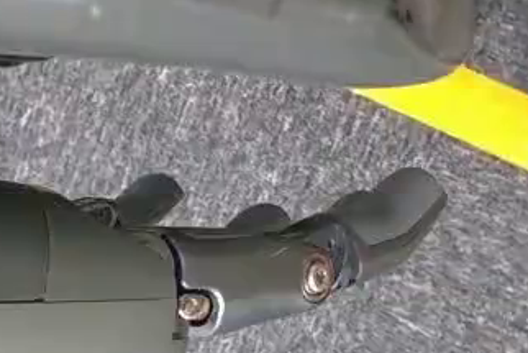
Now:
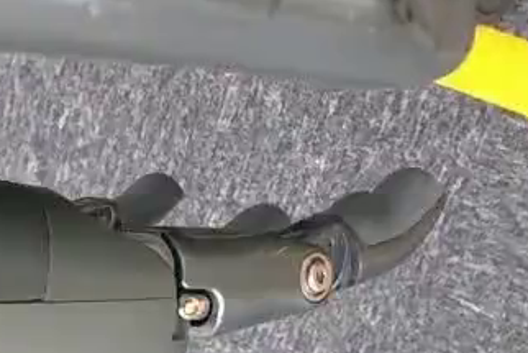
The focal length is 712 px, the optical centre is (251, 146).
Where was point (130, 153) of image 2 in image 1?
[89, 155]
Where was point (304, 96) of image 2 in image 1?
[260, 111]
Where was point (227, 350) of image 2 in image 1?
out of view
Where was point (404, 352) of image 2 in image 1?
out of view
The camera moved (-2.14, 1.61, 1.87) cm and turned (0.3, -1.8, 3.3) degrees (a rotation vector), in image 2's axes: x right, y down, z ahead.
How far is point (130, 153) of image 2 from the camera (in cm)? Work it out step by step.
Same point in image 1: (89, 155)
Lens distortion: small
Without the rotation = (89, 155) rotated by (-0.3, 1.8, -3.3) degrees = (113, 167)
Parallax in x = 113 - 130 = -17 px
Pixels from centre = 113 - 251 = -138 px
Depth = (focal length * move right - pixels from centre * move ahead) / parallax = (712 * (-2.14) - (-138) * 1.87) / (-17) = (-1523.68 - (-258.06)) / (-17) = -1265.62 / (-17) = 74.4 cm
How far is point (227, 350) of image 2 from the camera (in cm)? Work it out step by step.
Same point in image 1: out of view, so can't triangulate
Estimated depth ≈ 72.0 cm
